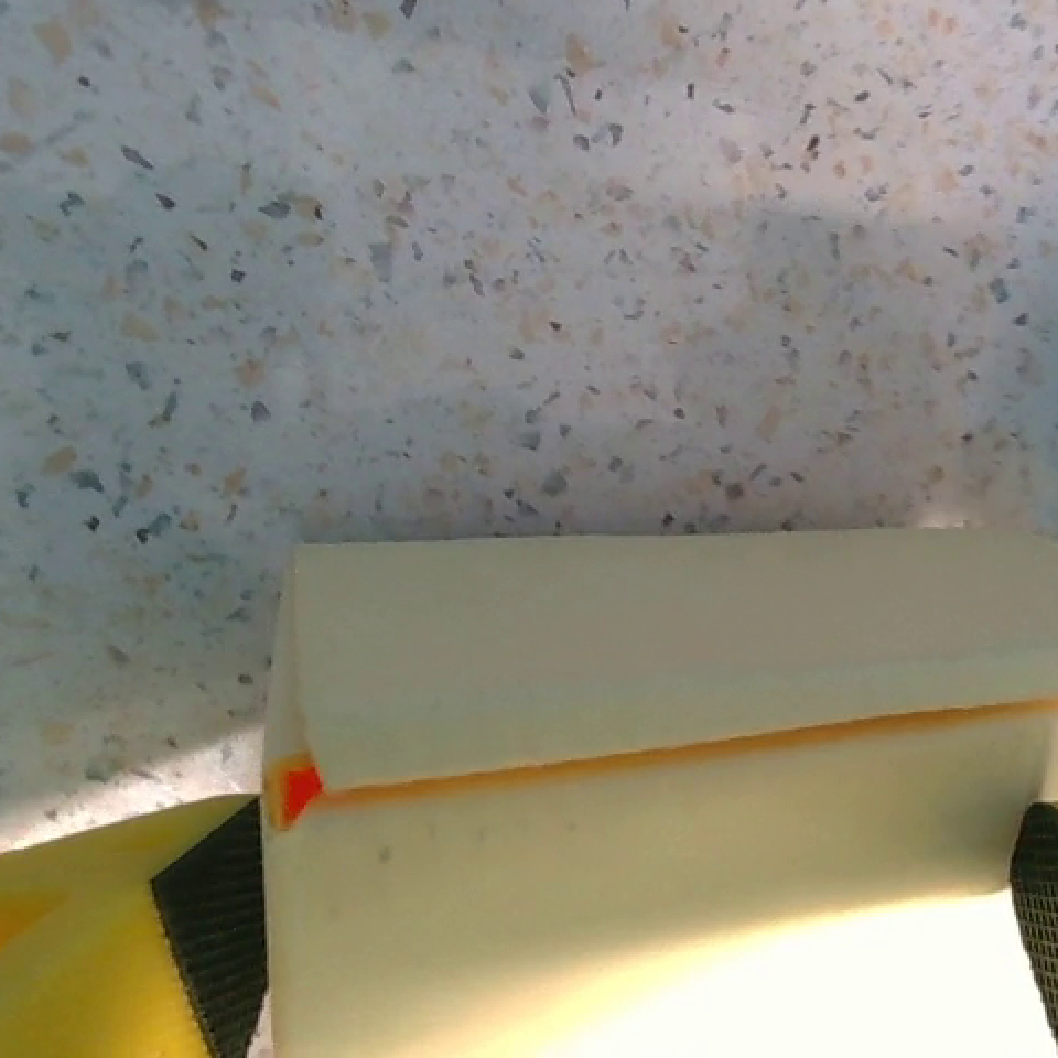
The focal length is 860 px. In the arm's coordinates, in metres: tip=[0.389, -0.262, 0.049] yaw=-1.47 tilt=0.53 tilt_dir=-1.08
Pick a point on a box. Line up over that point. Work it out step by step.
Box: at (708, 730)
Spot straight below the gripper: (653, 843)
Error right in the image ≈ -0.005 m, after correcting for the viewing angle (in raw pixels, the point is right of the landing spot)
Error up in the image ≈ 0.024 m
Image right, in the arm's axes = (cos(yaw), sin(yaw)) = (cos(-1.47), sin(-1.47)) = (0.101, -0.995)
Image up, in the arm's axes = (-sin(yaw), cos(yaw)) = (0.995, 0.101)
Move = error right × image right + error up × image up = -0.005 × (0.101, -0.995) + 0.024 × (0.995, 0.101) = (0.023, 0.007) m
New position = tip + move = (0.389, -0.262) + (0.023, 0.007) = (0.412, -0.255) m
Length of the move = √(0.023² + 0.007²) = 0.024 m
Lined up before moving (within 0.02 m)? 0.024 ≥ 0.02, so no
